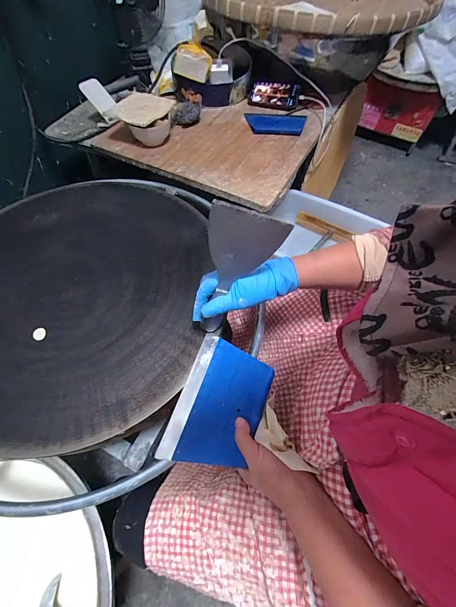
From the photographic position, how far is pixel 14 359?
0.430 meters

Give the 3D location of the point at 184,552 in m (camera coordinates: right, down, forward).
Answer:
(-0.061, 0.343, 0.377)

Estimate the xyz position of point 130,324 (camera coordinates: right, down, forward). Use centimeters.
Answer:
(-17.0, 3.7, 47.1)

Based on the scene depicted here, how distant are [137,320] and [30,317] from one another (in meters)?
0.186

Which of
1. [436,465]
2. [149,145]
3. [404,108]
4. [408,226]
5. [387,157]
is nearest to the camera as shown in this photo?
[436,465]

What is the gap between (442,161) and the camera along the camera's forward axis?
5.521 ft

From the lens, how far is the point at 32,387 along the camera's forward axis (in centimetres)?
41.2

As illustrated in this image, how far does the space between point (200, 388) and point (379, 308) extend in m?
0.287

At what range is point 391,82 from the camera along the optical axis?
56.63 inches

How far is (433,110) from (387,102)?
0.229 m

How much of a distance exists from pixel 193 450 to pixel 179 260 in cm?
34.2

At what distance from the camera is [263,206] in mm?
671

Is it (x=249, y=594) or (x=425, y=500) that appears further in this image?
(x=249, y=594)

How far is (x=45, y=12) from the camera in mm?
928

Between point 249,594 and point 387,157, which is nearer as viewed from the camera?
point 249,594

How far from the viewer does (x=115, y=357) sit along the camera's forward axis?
442 mm

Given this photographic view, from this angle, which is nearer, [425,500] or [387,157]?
[425,500]

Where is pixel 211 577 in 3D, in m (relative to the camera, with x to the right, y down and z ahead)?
(-0.023, 0.363, 0.365)

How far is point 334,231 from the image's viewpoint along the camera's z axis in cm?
89.7

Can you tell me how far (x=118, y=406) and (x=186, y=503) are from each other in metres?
0.177

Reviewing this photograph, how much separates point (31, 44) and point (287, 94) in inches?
32.61

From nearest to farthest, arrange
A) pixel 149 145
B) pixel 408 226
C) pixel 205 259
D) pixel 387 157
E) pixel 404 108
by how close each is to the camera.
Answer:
pixel 408 226
pixel 205 259
pixel 149 145
pixel 404 108
pixel 387 157

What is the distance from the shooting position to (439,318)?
0.551ft
